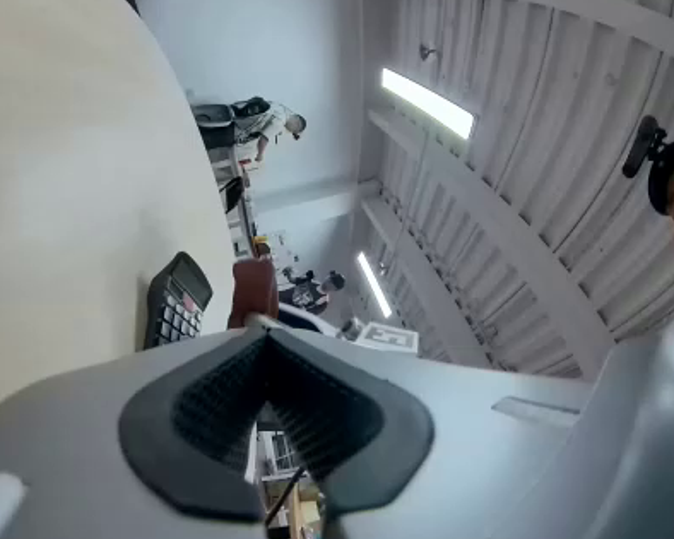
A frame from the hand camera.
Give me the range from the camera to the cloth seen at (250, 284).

0.28 meters

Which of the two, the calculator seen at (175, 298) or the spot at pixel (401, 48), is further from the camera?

The spot at pixel (401, 48)

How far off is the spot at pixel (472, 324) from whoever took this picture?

3.35 meters

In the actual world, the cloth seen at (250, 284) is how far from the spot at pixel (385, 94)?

3.89 meters

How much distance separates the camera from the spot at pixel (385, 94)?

3.19 meters

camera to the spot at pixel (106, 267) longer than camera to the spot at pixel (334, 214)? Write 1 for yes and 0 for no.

0

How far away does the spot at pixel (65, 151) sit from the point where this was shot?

0.12 meters

